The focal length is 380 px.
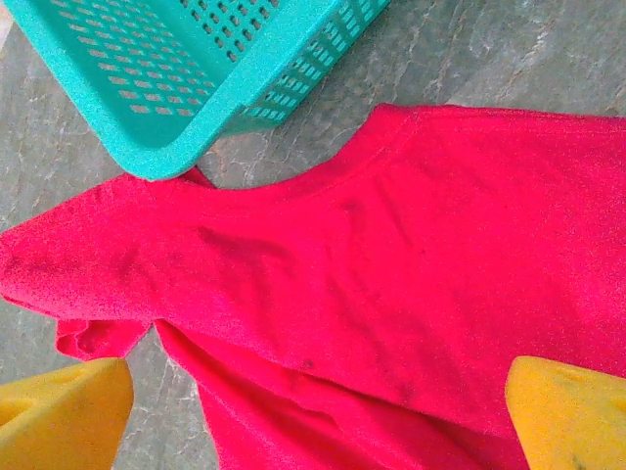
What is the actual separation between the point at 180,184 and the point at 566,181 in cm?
23.4

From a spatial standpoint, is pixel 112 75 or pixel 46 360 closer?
pixel 112 75

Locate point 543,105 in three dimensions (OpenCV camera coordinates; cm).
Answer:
(11.6, -6.5, 19.5)

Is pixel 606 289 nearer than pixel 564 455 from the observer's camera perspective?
No

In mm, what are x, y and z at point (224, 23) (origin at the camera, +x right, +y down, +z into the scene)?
(-64, -144, 263)

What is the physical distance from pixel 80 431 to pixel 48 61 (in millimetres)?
182

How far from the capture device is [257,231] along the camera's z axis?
0.252 meters

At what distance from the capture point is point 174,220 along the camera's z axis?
273 millimetres

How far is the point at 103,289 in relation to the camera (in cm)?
24.9

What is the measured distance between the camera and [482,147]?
7.81 inches

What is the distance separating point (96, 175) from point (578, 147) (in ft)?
1.135

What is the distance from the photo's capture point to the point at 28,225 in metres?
0.288

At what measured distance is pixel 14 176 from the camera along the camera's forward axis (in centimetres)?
37.0

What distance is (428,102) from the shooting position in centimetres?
21.7

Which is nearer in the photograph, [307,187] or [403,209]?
[403,209]

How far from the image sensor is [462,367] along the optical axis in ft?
0.653

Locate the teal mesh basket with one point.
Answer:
(196, 127)
